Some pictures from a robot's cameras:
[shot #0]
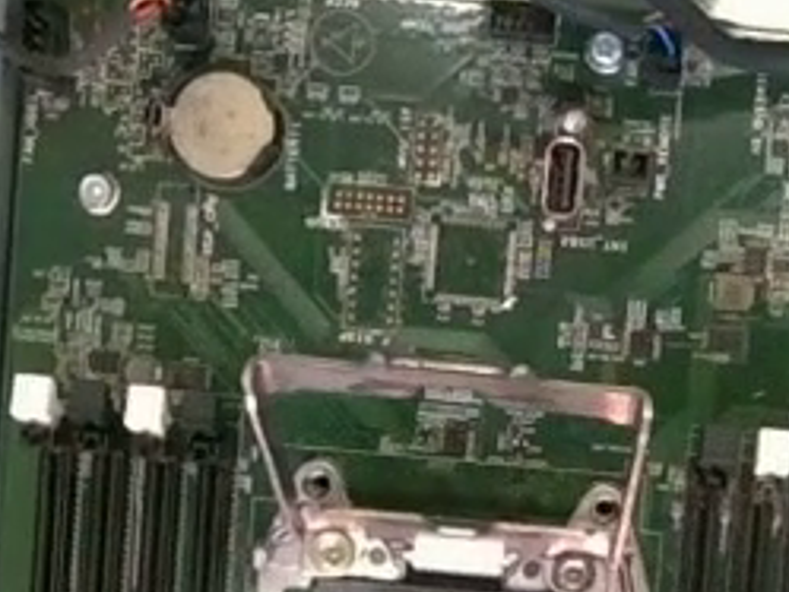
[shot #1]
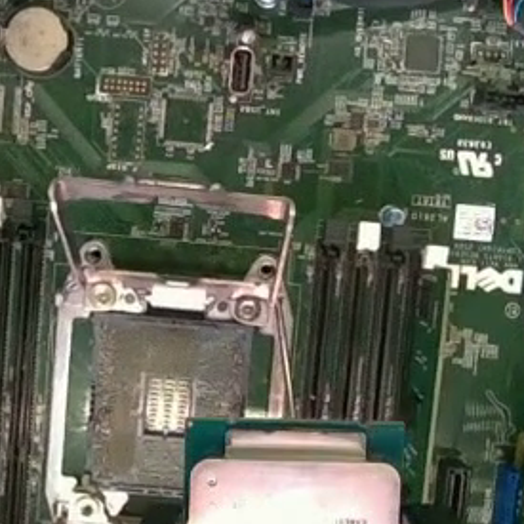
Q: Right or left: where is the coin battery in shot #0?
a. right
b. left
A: b
